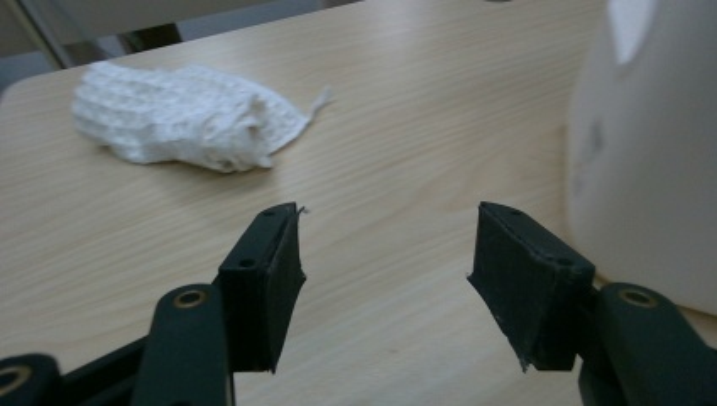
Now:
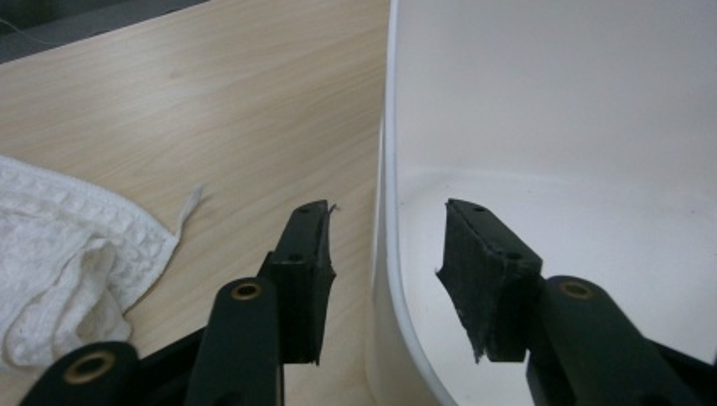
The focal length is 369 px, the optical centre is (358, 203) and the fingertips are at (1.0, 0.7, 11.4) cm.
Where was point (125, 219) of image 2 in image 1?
[273, 101]
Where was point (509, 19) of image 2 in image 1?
out of view
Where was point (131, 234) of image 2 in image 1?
[277, 109]
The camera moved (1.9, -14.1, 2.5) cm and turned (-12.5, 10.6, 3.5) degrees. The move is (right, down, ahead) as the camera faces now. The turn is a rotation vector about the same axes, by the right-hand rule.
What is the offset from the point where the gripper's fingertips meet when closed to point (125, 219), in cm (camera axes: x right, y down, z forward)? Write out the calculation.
Same point in image 1: (273, 101)
Lens distortion: small
Corrected for the turn = (273, 101) rotated by (12.5, -10.6, -3.5) degrees = (175, 5)
Disparity in y = 5 - 219 = -214 px
Pixels from centre = 5 - 203 = -198 px
Depth = (focal length * move down - pixels from centre * move ahead) / disparity = (369 * (-14.1) - (-198) * 2.5) / (-214) = (-5202.9 - (-495)) / (-214) = -4707.9 / (-214) = 22.0 cm
Right of the camera = (x - centre x) * depth / focal length = (125 - 358) * 22.0 / 369 = -13.9 cm
Down from the camera = (y - centre y) * depth / focal length = (219 - 203) * 22.0 / 369 = 1.0 cm
Offset = (right, down, depth) - fingertips = (-13.9, 1.0, 22.0) - (1.0, 0.7, 11.4) = (-14.9, 0.3, 10.6) cm
Between the fingers? no
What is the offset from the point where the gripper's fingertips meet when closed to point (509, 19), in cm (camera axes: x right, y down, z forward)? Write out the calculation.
Same point in image 1: out of view, so can't triangulate
Estimated depth ≈ 21.3 cm
Right of the camera = (x - centre x) * depth / focal length = (509 - 358) * 21.3 / 369 = 8.7 cm
Down from the camera = (y - centre y) * depth / focal length = (19 - 203) * 21.3 / 369 = -10.6 cm
Offset = (right, down, depth) - fingertips = (8.7, -10.6, 21.3) - (1.0, 0.7, 11.4) = (7.7, -11.3, 9.9) cm
Between the fingers? no
